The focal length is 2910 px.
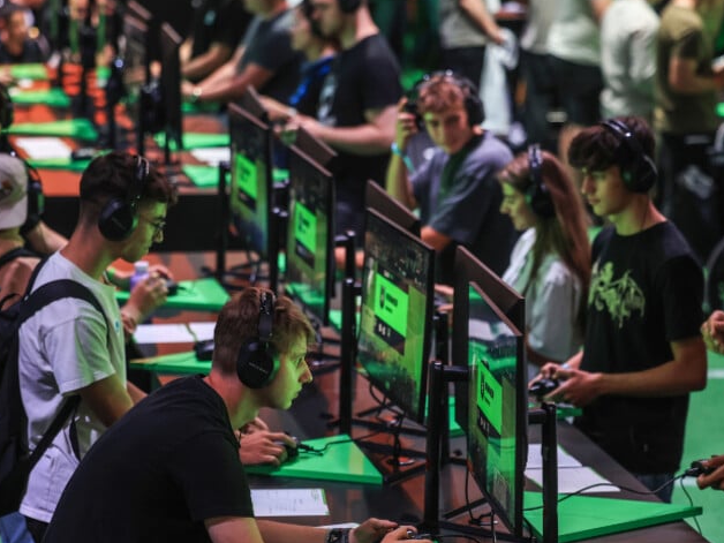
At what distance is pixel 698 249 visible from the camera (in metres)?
15.7

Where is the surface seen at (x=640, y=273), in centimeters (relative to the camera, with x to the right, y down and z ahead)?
(73, 1, 766)

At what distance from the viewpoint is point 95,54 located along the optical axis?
15.6 metres

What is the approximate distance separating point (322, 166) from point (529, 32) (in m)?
10.2

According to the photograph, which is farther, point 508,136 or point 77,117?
point 508,136

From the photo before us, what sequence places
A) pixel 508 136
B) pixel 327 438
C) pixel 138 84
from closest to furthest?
pixel 327 438
pixel 138 84
pixel 508 136

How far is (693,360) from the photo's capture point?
7.61 m

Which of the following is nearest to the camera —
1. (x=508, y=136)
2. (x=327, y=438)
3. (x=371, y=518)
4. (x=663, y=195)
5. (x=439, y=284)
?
(x=371, y=518)

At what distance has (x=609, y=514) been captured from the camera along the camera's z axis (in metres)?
6.83

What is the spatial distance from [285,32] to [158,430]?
9039mm

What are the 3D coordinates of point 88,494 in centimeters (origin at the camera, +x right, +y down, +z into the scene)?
(-53, 43, 560)

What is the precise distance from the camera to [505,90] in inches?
811

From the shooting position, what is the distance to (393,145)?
12018mm

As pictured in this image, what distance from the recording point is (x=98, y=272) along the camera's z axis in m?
6.94

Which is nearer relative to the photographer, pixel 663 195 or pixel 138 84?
pixel 138 84

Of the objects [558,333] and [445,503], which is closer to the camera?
[445,503]

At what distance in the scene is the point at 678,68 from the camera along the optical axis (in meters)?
14.9

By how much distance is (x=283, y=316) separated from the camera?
5.90 meters

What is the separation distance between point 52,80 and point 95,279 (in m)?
10.9

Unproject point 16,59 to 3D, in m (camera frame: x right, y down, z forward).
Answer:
(-2.16, -1.33, 18.26)

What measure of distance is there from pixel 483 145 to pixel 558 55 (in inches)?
300

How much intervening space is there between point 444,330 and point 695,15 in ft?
26.1

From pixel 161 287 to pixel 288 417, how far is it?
2.87ft
